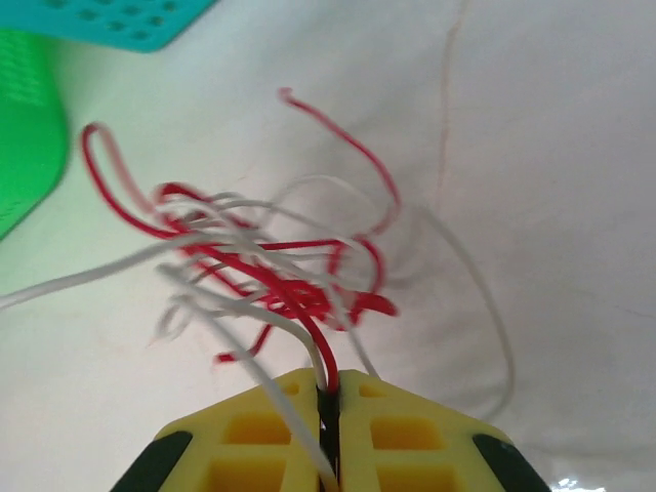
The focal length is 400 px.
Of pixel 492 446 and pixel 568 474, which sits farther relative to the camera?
pixel 568 474

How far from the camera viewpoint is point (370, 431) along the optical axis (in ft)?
0.22

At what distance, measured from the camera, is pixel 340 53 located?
0.16 m

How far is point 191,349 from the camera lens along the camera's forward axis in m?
0.19

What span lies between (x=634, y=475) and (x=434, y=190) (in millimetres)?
102

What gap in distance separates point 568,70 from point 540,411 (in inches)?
4.20

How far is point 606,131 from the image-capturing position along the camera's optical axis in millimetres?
119

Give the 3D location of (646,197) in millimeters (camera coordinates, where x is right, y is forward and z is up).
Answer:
(92, 114, 14)

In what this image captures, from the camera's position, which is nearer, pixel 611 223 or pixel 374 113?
pixel 611 223

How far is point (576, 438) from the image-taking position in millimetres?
120

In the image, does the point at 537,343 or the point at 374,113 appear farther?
the point at 374,113

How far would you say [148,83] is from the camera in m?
0.21

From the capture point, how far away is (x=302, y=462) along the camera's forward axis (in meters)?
0.06

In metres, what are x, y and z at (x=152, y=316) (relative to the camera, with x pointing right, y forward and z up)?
(-0.088, 0.203, -0.036)

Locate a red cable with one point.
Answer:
[260,275]

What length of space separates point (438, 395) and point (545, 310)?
46 mm

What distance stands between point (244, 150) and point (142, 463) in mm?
145

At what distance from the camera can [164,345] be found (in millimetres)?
199
